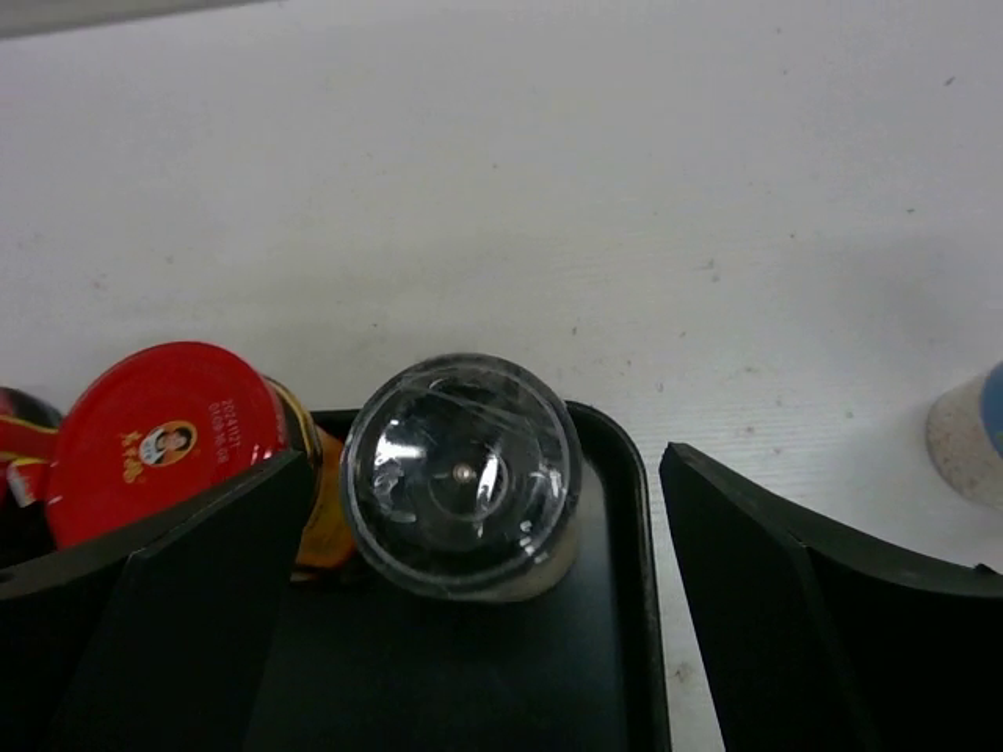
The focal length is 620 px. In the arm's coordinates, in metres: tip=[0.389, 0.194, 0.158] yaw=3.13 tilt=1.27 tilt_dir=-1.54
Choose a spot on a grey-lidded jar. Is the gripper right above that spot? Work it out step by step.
Grey-lidded jar: at (461, 461)
Spot straight below the gripper: (487, 466)
Error right in the picture ≈ -0.006 m
Error up in the picture ≈ 0.001 m
Picture right, in the arm's axes = (cos(yaw), sin(yaw)) = (cos(3.13), sin(3.13)) = (-1.000, 0.012)
Picture up, in the arm's axes = (-sin(yaw), cos(yaw)) = (-0.012, -1.000)
Move = error right × picture right + error up × picture up = -0.006 × (-1.000, 0.012) + 0.001 × (-0.012, -1.000) = (0.006, -0.001) m
New position = tip + move = (0.389, 0.194) + (0.006, -0.001) = (0.395, 0.193) m
Distance to move = √(0.006² + (-0.001)²) = 0.006 m
Lined up (within 0.02 m)? 0.006 < 0.02, so yes
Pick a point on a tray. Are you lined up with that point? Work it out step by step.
Tray: at (378, 666)
Spot straight below the gripper: (487, 466)
Error right in the picture ≈ -0.068 m
Error up in the picture ≈ -0.052 m
Picture right, in the arm's axes = (cos(yaw), sin(yaw)) = (cos(3.13), sin(3.13)) = (-1.000, 0.012)
Picture up, in the arm's axes = (-sin(yaw), cos(yaw)) = (-0.012, -1.000)
Move = error right × picture right + error up × picture up = -0.068 × (-1.000, 0.012) + (-0.052) × (-0.012, -1.000) = (0.069, 0.051) m
New position = tip + move = (0.389, 0.194) + (0.069, 0.051) = (0.458, 0.245) m
Distance to move = √(0.069² + 0.051²) = 0.086 m
Lined up (within 0.02 m)? 0.086 ≥ 0.02, so no
